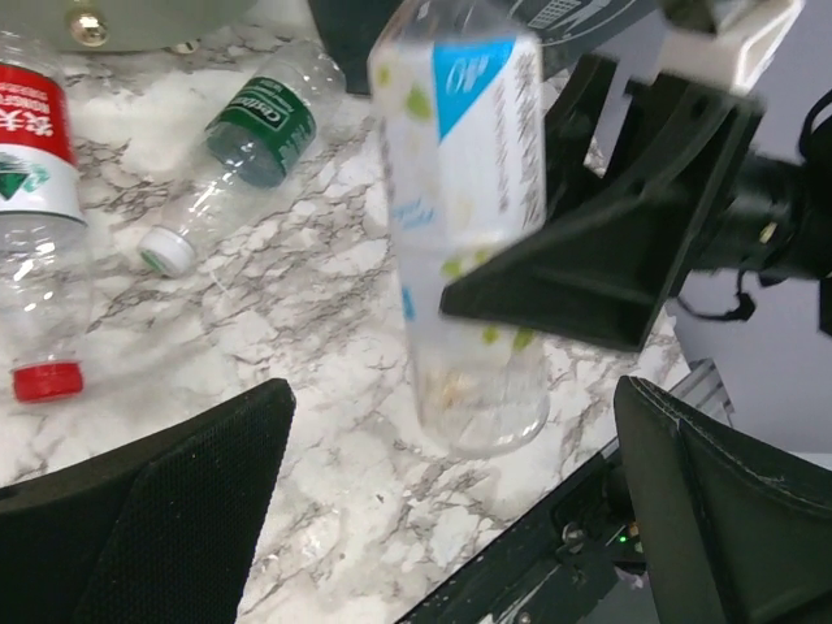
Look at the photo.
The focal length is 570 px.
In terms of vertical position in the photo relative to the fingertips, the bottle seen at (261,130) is further up.
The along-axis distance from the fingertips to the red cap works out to 9.3 centimetres.
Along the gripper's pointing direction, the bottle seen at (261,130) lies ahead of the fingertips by 29.0 centimetres.
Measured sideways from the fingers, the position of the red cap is 23.3 centimetres to the left.
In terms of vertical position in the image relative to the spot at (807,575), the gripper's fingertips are further up.
